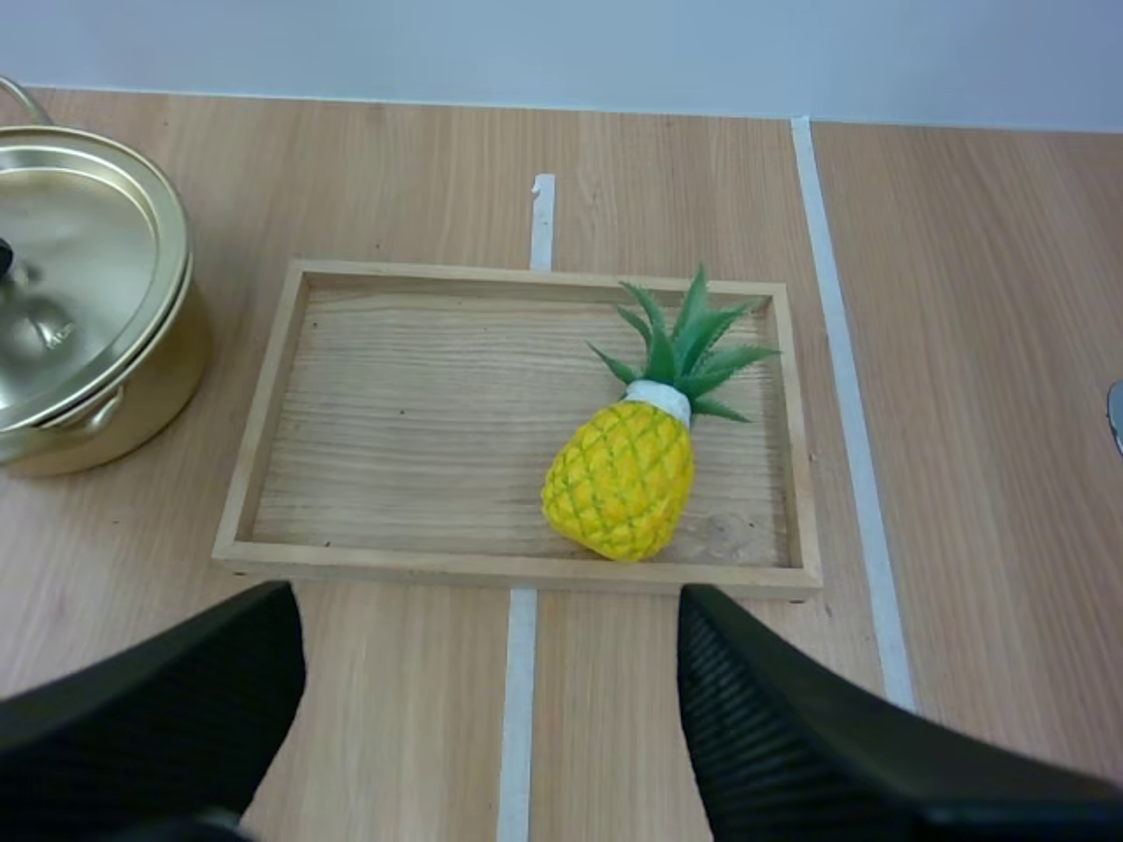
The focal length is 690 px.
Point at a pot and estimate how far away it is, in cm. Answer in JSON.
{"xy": [81, 300], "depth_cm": 28.7}
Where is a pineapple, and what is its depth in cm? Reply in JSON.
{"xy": [623, 469], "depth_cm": 26.7}
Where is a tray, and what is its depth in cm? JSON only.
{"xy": [423, 423], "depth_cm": 33.7}
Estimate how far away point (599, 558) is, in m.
0.311
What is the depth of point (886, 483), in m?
0.338
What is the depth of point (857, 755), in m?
0.062
